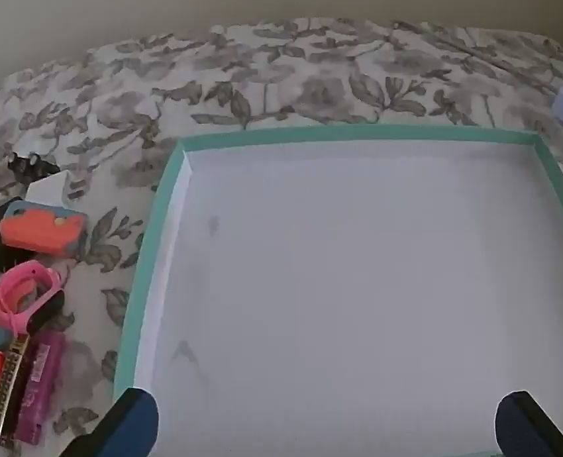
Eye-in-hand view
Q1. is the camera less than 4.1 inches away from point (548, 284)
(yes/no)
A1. No

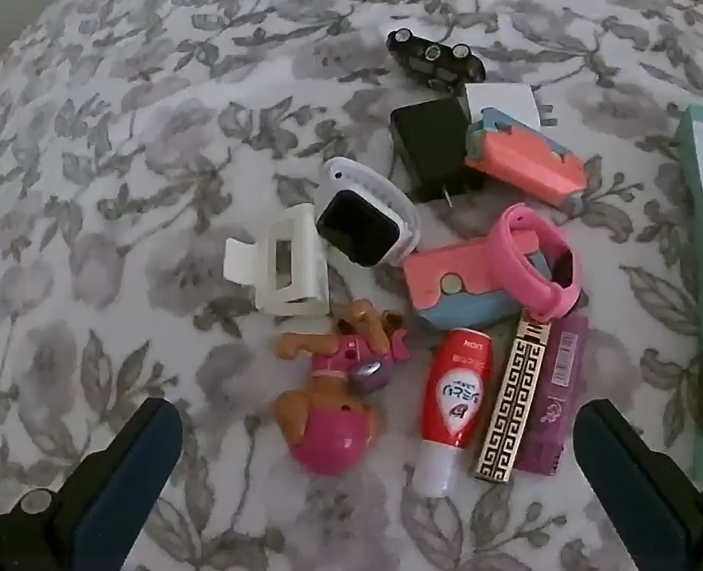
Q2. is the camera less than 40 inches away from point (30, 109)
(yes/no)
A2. Yes

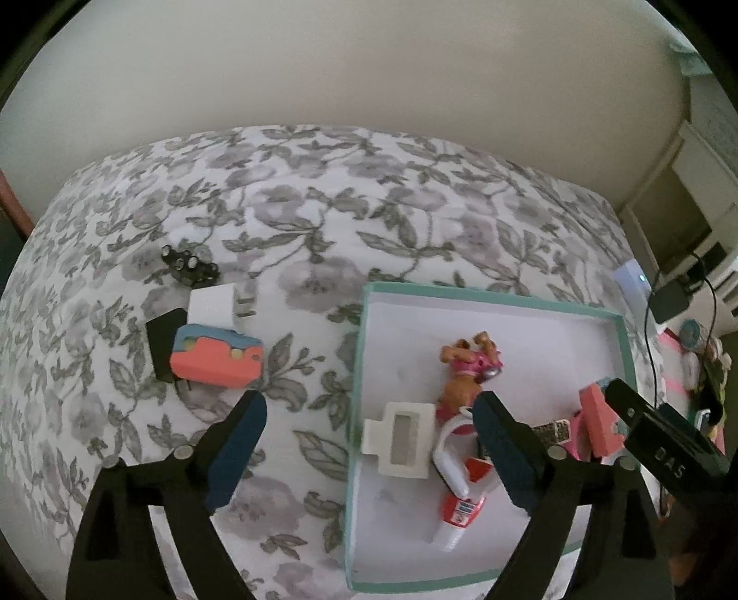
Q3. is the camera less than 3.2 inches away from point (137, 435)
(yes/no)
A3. No

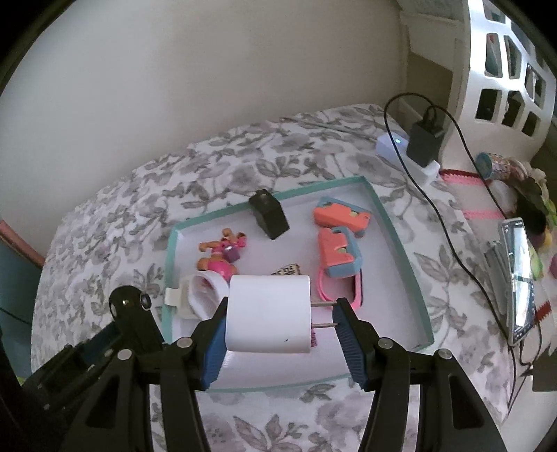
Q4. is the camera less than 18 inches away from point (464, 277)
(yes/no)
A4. Yes

